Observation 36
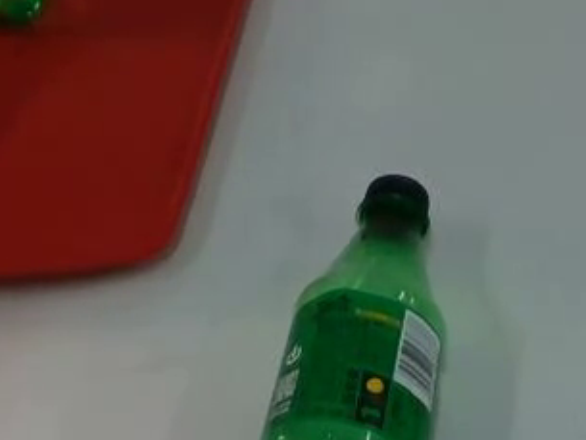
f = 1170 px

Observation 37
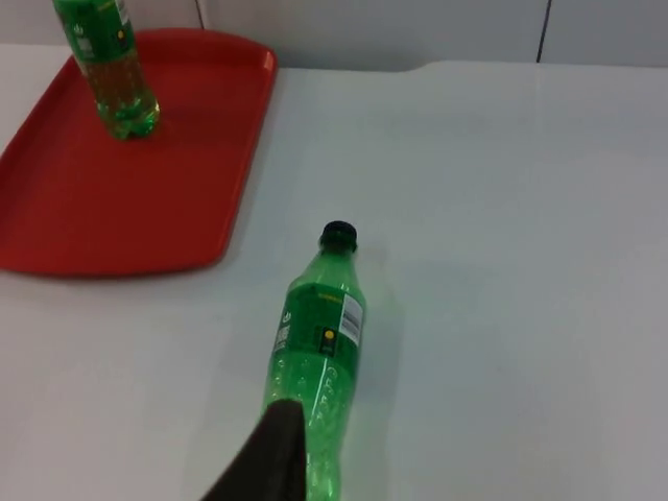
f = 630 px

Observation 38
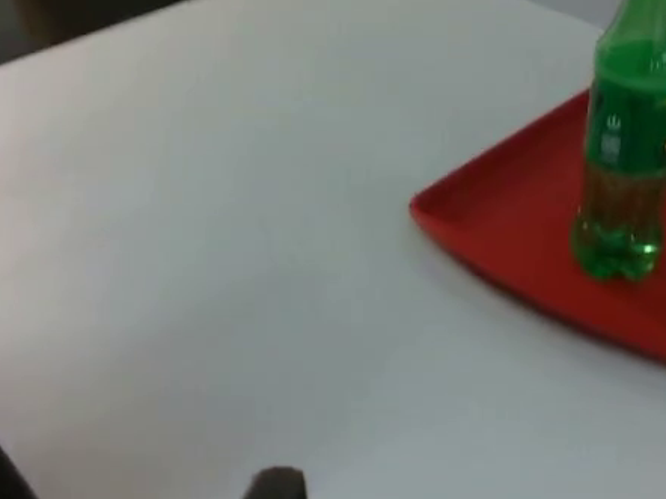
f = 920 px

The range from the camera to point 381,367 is 57.9 centimeters.
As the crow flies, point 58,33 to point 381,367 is 123.3 centimeters.
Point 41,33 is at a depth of 160.2 centimeters.
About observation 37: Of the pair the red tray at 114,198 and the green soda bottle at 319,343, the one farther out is the red tray.
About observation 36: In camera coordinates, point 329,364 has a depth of 41.5 centimeters.
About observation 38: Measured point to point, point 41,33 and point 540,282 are 123.0 centimeters apart.
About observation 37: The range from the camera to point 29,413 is 47.2 centimeters.
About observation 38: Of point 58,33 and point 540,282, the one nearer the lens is point 540,282.
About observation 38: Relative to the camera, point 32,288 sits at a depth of 66.7 centimeters.
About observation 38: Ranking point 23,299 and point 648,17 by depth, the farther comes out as point 23,299.
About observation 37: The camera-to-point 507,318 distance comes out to 50.0 centimeters.
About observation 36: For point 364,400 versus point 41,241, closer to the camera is point 364,400.
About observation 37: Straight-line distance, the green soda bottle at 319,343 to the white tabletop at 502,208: 25.1 centimeters.
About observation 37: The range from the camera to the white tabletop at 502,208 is 58.2 centimeters.
